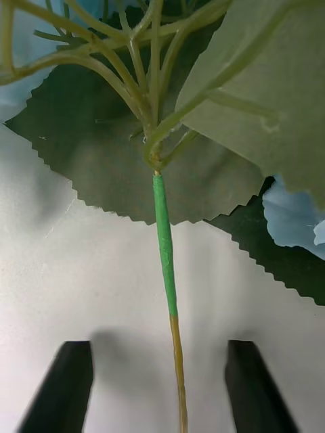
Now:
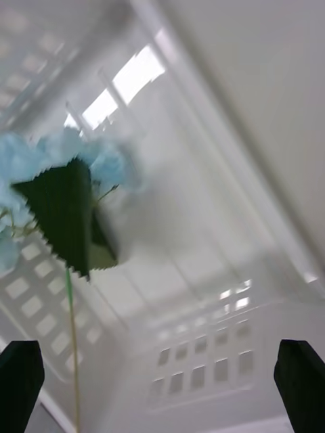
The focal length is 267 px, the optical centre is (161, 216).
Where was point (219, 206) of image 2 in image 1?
out of view
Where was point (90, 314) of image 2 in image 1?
out of view
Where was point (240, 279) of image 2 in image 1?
out of view
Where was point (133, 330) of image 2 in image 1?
out of view
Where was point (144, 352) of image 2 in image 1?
out of view
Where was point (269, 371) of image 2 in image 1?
out of view
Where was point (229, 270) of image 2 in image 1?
out of view
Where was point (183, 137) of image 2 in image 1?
out of view
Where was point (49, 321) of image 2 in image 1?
out of view
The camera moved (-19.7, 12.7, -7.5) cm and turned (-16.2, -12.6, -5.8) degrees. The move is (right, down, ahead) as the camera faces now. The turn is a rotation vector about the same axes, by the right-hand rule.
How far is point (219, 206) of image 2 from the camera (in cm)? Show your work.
Same point in image 1: out of view, so can't triangulate
Estimated depth ≈ 26.2 cm
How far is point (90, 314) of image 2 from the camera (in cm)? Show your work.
Same point in image 1: out of view, so can't triangulate
Estimated depth ≈ 33.2 cm
